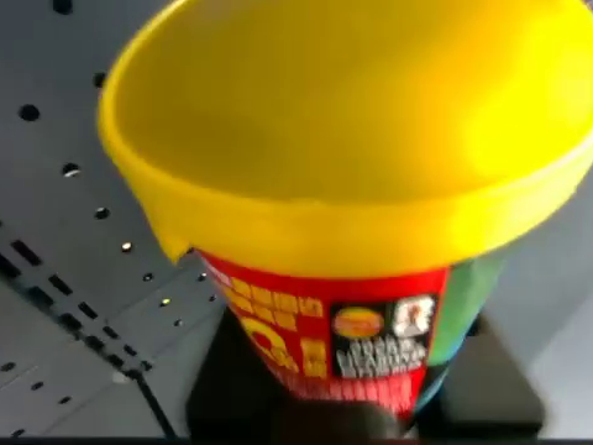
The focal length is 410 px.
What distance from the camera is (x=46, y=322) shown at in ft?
0.61

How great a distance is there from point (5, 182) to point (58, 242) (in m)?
0.03

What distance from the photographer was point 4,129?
13.5cm

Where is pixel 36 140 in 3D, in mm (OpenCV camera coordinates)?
(-90, -28, 143)

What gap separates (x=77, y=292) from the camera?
187 mm

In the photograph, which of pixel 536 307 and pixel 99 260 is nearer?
pixel 99 260

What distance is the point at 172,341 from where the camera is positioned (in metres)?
0.25

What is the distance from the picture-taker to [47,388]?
20.7 cm

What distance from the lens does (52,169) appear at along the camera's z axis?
15.1 centimetres

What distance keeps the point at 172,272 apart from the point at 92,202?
6.4 centimetres

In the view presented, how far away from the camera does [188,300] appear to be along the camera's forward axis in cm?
23.8

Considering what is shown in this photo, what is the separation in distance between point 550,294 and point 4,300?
0.924 feet

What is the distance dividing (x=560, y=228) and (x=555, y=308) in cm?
6.6

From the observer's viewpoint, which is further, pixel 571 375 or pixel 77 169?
pixel 571 375

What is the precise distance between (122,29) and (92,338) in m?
0.15

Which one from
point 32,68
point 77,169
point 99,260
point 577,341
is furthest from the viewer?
point 577,341

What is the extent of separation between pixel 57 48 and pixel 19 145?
0.116 ft

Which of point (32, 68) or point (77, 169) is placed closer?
point (32, 68)

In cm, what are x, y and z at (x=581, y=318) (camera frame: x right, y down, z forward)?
(16.5, 5.5, 22.5)

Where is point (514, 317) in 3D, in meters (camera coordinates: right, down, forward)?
(0.128, 0.056, 0.230)

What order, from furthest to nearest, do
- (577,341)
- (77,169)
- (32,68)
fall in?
(577,341), (77,169), (32,68)

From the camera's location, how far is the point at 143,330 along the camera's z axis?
228 millimetres

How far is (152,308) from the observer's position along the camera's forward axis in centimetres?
22.3
